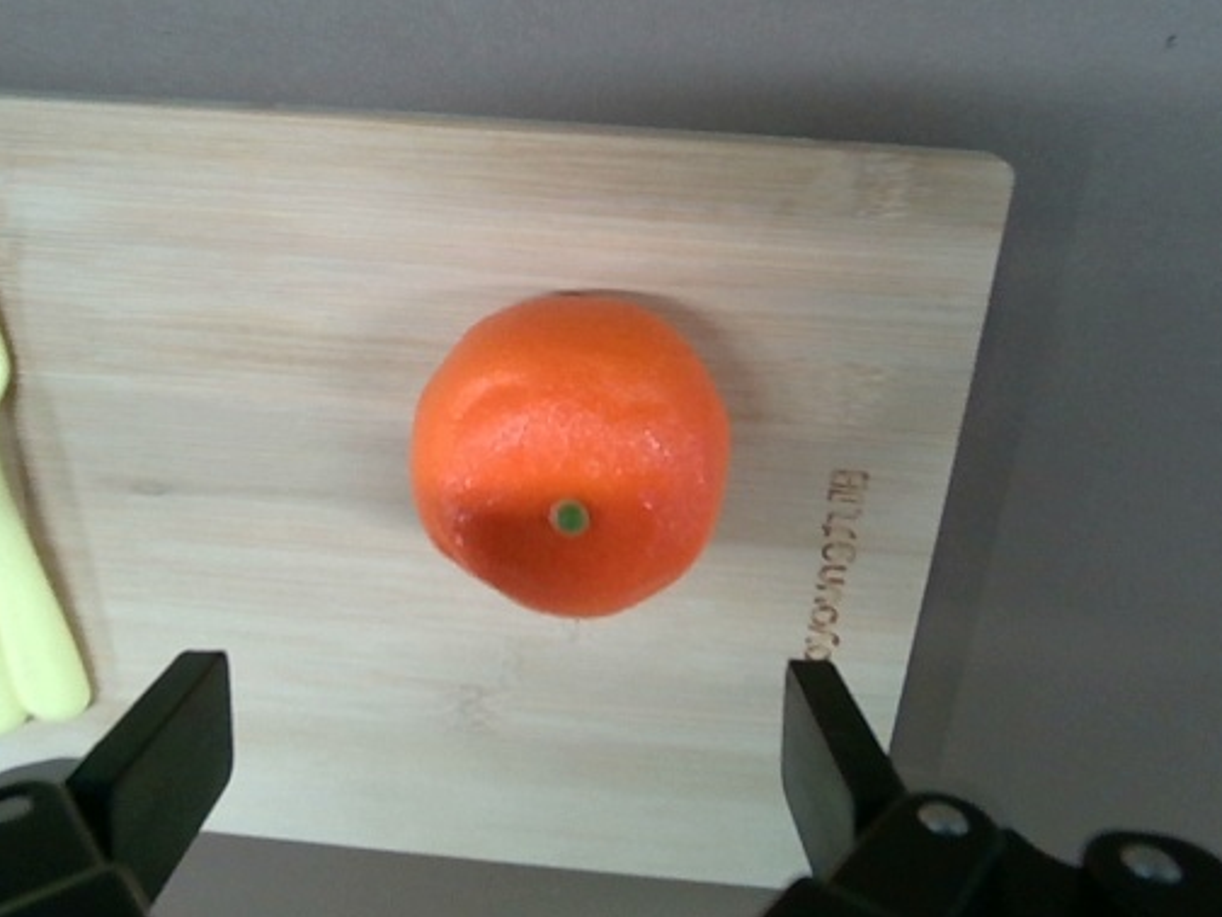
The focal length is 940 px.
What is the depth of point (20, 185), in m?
0.240
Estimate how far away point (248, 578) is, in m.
0.278
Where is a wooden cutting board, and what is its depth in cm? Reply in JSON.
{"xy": [233, 289], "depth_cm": 24.6}
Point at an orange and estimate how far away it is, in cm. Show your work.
Position in the image: (573, 440)
Endpoints: (569, 294), (569, 614)
Apparent span = 614 - 294 = 320 px
Actual span: about 7.2 cm
Distance from the camera = focal length * actual span / apparent span = 940 * 7.2 / 320 = 21.1 cm
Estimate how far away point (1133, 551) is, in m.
0.273
